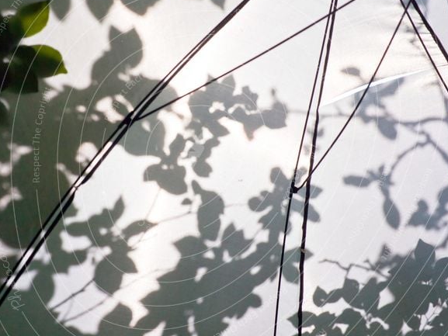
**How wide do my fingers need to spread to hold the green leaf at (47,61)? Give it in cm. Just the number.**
2.5

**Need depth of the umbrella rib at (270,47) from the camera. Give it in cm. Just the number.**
44.9

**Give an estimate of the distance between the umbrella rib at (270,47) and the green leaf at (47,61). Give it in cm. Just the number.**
19.7

